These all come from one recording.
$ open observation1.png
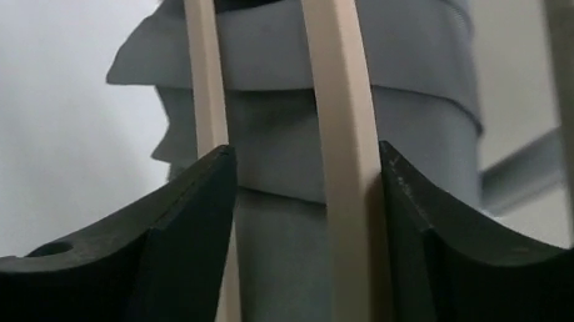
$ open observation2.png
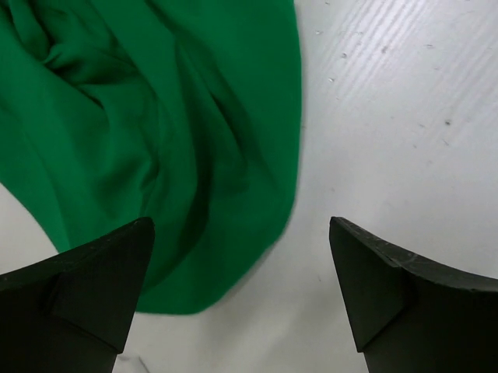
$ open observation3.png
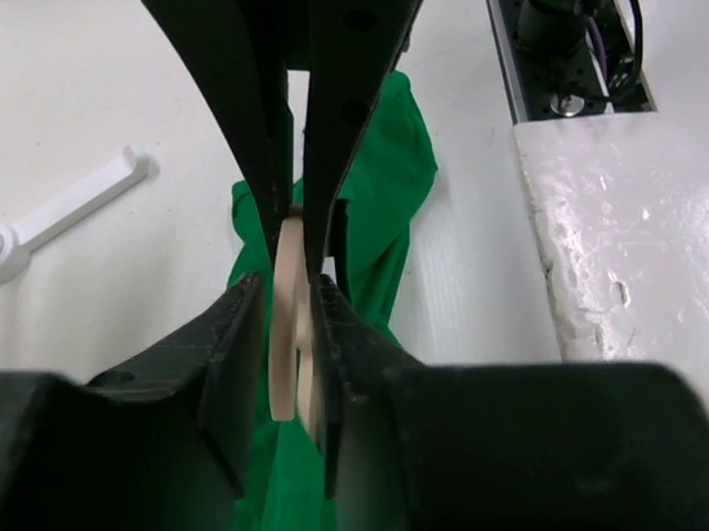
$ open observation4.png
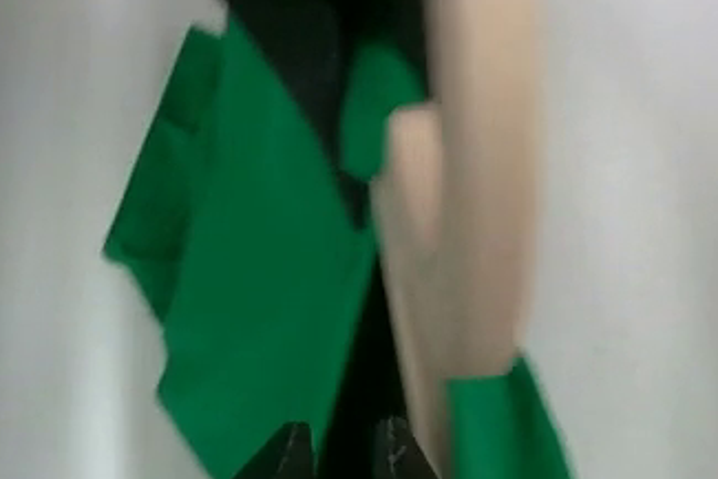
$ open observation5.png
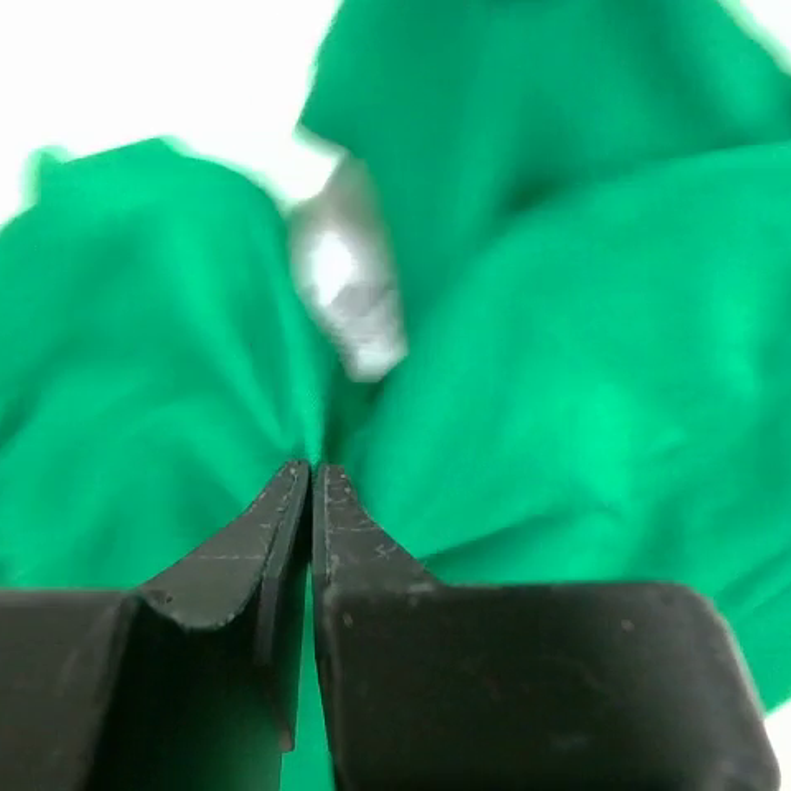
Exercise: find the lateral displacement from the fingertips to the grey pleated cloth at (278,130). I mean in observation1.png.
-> Left by 1.2 cm
